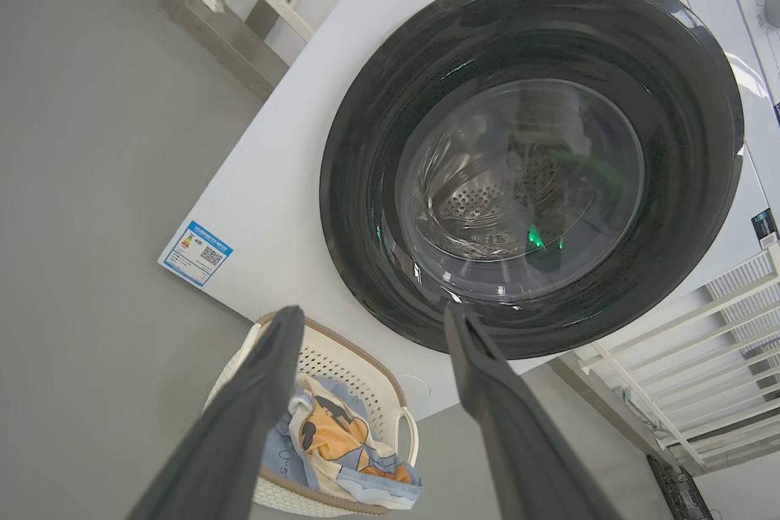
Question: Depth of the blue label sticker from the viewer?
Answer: about 0.515m

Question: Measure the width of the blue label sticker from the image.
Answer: about 0.067m

